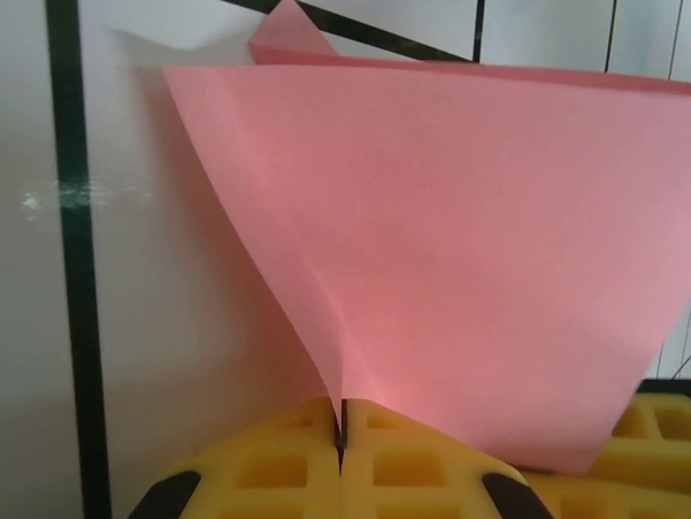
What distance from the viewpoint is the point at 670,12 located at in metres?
0.237

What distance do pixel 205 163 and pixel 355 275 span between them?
35 millimetres

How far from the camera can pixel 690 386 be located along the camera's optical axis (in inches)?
4.85

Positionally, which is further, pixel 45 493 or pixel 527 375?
pixel 527 375

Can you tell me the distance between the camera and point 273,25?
0.255 feet

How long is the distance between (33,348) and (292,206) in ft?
0.146

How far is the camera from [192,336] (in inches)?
3.05

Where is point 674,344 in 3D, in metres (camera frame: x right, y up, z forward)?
(0.282, -0.073, 0.393)

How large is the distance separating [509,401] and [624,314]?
0.031 meters

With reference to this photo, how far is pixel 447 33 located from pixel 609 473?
0.368ft

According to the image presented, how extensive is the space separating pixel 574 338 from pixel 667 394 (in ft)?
0.160

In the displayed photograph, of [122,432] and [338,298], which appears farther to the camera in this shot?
[338,298]

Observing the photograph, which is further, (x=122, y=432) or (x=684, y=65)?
(x=684, y=65)

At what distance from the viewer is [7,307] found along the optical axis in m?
0.058

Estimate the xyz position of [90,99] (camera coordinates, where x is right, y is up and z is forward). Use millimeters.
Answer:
(-35, 22, 61)

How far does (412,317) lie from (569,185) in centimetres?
3.8

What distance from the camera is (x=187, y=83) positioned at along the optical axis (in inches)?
2.66

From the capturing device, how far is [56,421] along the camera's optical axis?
0.064 meters

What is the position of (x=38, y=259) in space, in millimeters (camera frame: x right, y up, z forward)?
(-41, 0, 60)

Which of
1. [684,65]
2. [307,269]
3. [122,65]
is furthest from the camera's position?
[684,65]

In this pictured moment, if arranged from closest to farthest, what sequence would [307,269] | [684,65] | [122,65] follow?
[122,65] < [307,269] < [684,65]

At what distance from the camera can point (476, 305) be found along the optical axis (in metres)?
0.092

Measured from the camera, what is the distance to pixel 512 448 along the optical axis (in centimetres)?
11.0
